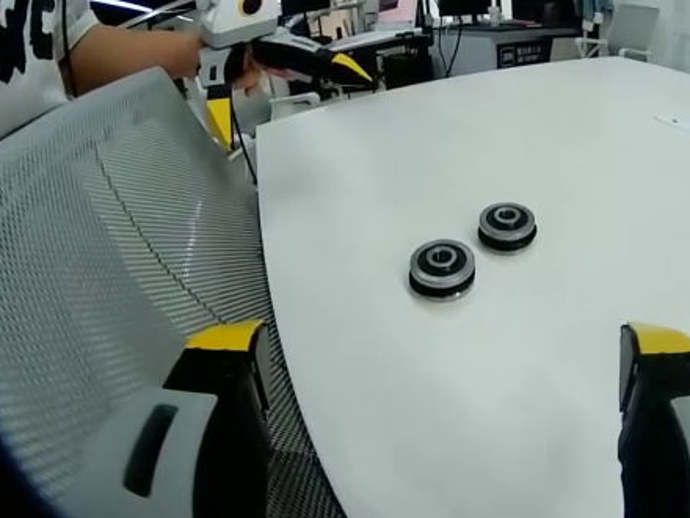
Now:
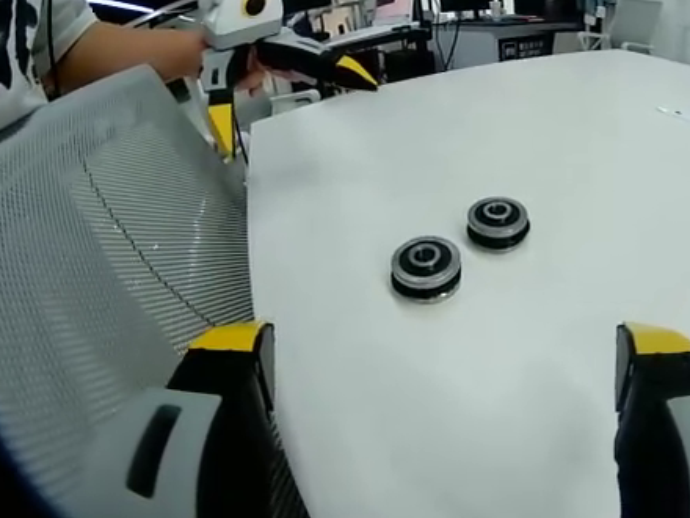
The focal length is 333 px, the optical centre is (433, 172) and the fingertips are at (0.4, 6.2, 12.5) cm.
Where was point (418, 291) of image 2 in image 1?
[434, 291]
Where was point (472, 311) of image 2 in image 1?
[483, 313]
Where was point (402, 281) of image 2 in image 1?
[420, 281]
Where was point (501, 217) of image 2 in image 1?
[510, 221]
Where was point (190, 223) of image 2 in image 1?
[202, 222]
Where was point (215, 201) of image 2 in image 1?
[225, 200]
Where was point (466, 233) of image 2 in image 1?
[477, 236]
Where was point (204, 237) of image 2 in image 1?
[216, 236]
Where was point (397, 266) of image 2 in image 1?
[416, 266]
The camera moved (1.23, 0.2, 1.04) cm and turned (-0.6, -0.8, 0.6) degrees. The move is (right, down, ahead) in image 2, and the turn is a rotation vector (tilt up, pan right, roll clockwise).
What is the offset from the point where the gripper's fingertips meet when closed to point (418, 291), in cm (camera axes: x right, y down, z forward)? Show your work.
Same point in image 1: (434, 291)
Lens distortion: small
With the camera's turn undone = (434, 291) rotated by (0.6, 0.8, -0.6) degrees = (440, 287)
Disparity in x = 440 - 418 = 22 px
Pixels from centre = 440 - 433 = 7 px
Depth = (focal length × move right - pixels from centre × move ahead) / disparity = (333 × 1.23 - 7 × 1.04) / 22 = (409.59 - 7.28) / 22 = 402.31 / 22 = 18.3 cm
Right of the camera ≈ -0.9 cm
Down from the camera ≈ 6.9 cm
Offset = (right, down, depth) - fingertips = (-0.9, 6.9, 18.3) - (0.4, 6.2, 12.5) = (-1.3, 0.7, 5.8) cm
Between the fingers? no
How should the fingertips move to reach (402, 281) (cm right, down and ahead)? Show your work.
Same point in image 1: (420, 281)
Lens distortion: small
With the camera's turn undone = (420, 281) rotated by (0.6, 0.8, -0.6) degrees = (426, 277)
Disparity in x = 426 - 402 = 24 px
Pixels from centre = 426 - 433 = -7 px
Depth = (focal length × move right - pixels from centre × move ahead) / disparity = (333 × 1.23 - (-7) × 1.04) / 24 = (409.59 - (-7.28)) / 24 = 416.87 / 24 = 17.4 cm
Right of the camera ≈ -1.7 cm
Down from the camera ≈ 6.0 cm
Offset = (right, down, depth) - fingertips = (-1.7, 6.0, 17.4) - (0.4, 6.2, 12.5) = (-2.1, -0.2, 4.9) cm
Between the fingers? no
